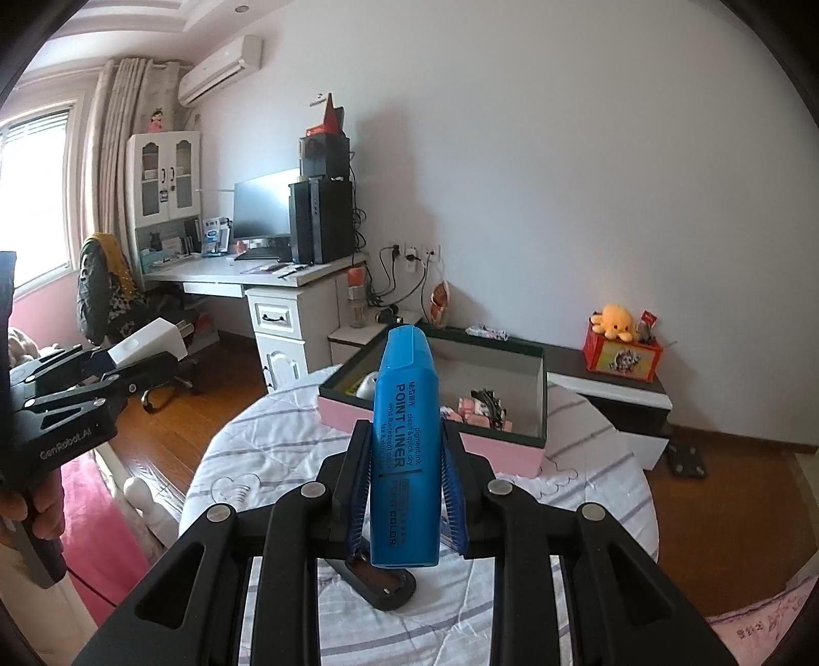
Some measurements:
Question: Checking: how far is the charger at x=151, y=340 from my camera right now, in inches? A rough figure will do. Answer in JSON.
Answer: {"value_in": 6}

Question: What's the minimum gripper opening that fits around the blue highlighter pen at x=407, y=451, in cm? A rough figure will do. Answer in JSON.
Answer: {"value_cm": 2}

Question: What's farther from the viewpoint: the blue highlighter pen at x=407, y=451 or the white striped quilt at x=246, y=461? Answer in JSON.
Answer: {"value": "white striped quilt"}

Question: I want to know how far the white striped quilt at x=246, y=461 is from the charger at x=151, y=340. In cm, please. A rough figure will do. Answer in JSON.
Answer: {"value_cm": 23}

